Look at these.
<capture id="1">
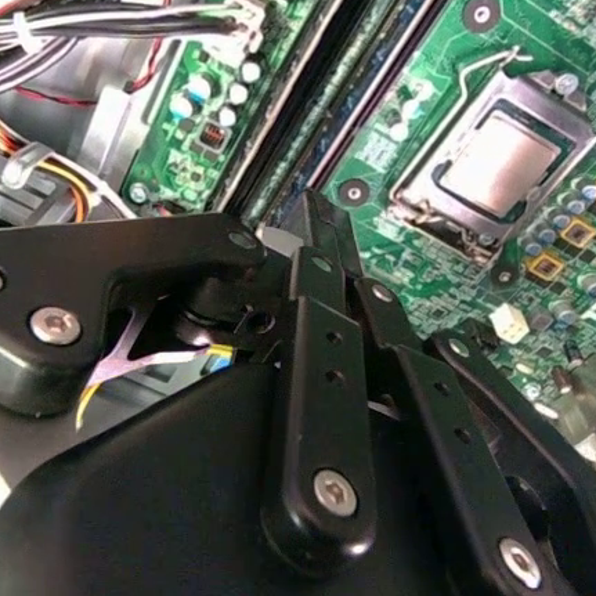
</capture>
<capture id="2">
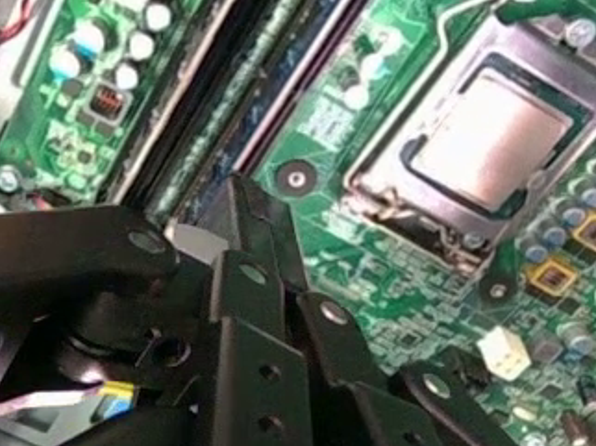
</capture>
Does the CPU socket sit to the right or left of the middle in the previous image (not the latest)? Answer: right
